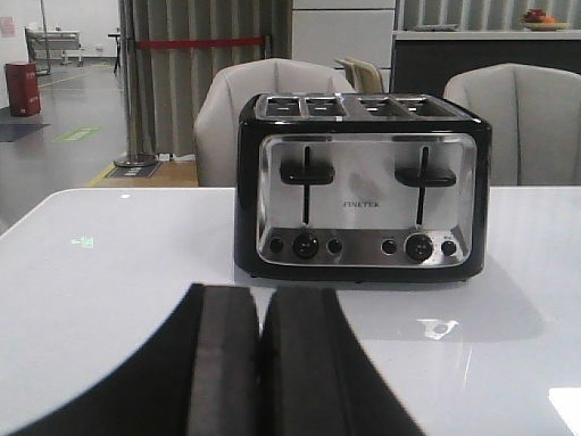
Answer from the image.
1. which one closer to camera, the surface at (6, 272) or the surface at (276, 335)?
The surface at (276, 335)
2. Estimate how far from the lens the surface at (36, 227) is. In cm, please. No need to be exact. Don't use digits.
Seventy-five centimetres
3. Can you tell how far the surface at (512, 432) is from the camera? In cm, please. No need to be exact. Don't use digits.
Forty centimetres
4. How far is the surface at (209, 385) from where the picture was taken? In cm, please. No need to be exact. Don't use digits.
Eight centimetres
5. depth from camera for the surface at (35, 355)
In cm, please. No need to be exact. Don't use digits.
Forty-six centimetres
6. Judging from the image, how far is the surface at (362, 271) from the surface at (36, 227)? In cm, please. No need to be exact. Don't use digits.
Forty-six centimetres
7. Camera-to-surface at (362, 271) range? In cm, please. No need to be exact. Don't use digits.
Fifty-eight centimetres
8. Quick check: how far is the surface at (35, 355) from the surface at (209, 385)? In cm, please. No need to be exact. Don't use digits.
Forty-four centimetres
